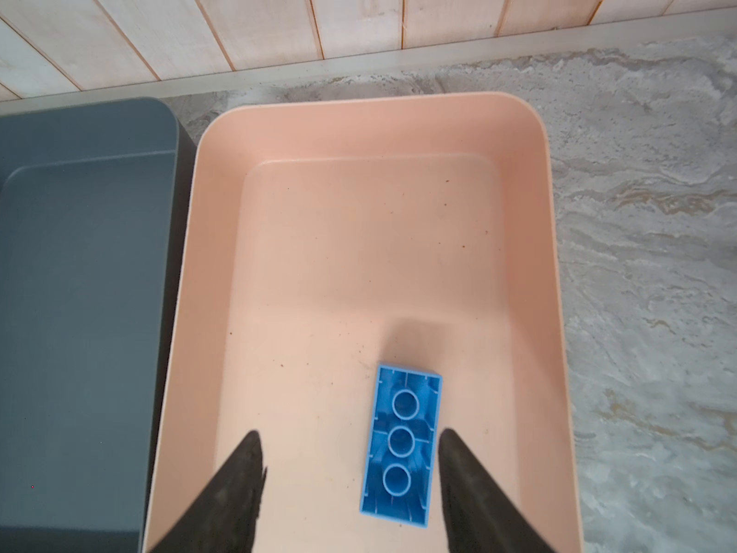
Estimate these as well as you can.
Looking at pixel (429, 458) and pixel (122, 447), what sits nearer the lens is pixel (429, 458).
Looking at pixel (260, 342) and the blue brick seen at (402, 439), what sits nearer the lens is the blue brick seen at (402, 439).
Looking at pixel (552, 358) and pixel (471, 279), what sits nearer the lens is pixel (552, 358).
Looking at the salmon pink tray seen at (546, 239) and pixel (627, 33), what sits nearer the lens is the salmon pink tray seen at (546, 239).
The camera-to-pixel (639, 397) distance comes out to 17.3 centimetres.
